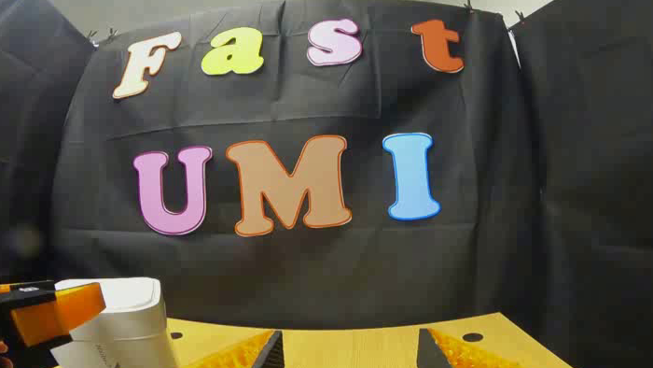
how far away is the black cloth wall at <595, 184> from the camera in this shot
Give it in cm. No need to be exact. I'd estimate 72cm.
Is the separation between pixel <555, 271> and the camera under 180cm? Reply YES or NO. YES
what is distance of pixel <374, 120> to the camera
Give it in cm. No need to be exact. About 95cm.
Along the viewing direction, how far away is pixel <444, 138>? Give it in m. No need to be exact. Looks like 0.95m.
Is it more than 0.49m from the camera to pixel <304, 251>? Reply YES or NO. YES
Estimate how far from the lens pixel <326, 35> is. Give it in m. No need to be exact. Approximately 0.99m.
